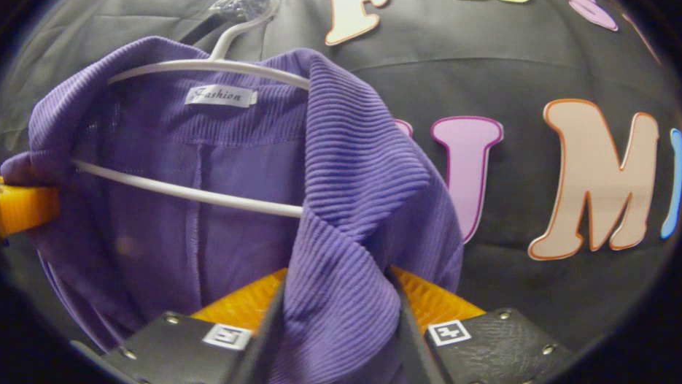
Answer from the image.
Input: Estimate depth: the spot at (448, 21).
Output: I'd say 0.33 meters.
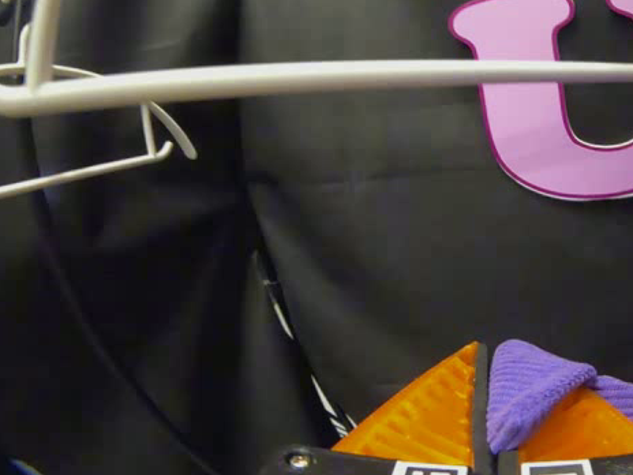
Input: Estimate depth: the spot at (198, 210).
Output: I'd say 0.57 meters.
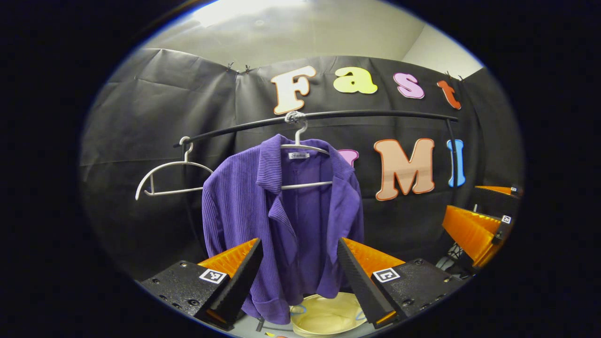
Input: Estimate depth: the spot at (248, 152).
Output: I'd say 0.25 meters.
